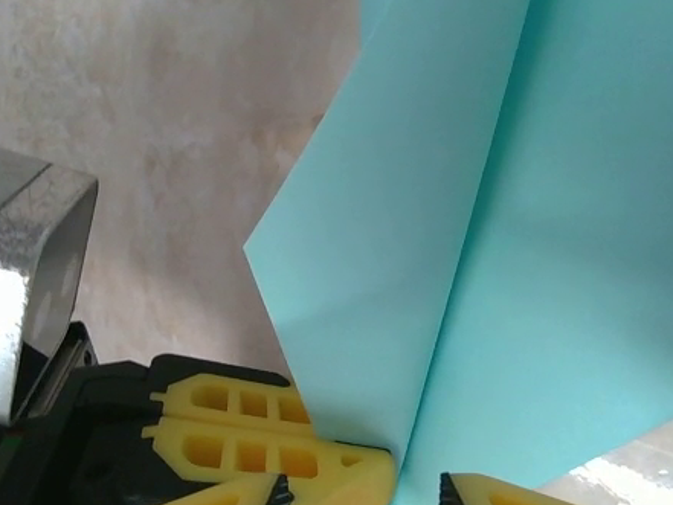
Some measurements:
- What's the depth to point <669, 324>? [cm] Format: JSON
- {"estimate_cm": 11.2}
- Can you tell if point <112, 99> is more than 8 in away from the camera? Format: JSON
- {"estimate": true}
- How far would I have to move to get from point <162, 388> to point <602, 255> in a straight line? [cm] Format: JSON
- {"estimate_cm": 11.4}
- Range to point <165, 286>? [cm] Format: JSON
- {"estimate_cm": 29.1}
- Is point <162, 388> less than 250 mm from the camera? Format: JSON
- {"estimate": true}
